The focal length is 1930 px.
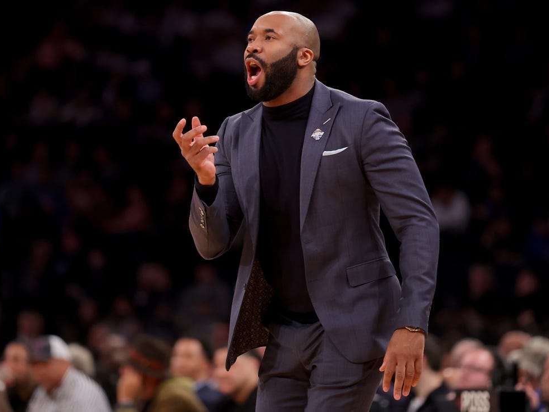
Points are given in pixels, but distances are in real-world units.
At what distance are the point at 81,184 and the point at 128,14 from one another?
3897mm

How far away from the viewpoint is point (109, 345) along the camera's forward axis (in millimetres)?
19072

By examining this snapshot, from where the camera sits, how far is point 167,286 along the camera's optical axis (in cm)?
2198

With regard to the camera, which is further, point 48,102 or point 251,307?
point 48,102

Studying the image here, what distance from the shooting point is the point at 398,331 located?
19.4ft

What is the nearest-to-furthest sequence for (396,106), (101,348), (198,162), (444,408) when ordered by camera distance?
(198,162)
(444,408)
(101,348)
(396,106)

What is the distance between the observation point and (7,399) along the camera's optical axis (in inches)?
641

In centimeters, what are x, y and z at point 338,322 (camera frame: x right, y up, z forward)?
(21, -38, 622)

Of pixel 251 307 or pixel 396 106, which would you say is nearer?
pixel 251 307

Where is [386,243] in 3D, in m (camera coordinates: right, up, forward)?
(1.10, -0.37, 18.83)

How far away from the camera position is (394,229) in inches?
249

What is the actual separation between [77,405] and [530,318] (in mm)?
5379

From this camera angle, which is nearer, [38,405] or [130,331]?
[38,405]

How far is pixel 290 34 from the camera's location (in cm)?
670

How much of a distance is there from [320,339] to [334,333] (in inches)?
5.6

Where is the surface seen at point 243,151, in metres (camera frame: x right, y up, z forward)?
(-0.11, 0.19, 6.82)

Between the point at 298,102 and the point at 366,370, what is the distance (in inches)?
41.4

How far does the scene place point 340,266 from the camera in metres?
6.33

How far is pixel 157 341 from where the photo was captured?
13.3m

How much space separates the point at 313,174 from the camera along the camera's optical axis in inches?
251

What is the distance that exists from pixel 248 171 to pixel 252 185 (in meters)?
0.08

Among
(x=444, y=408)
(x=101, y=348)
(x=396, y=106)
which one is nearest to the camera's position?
(x=444, y=408)

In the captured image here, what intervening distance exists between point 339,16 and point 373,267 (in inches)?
778
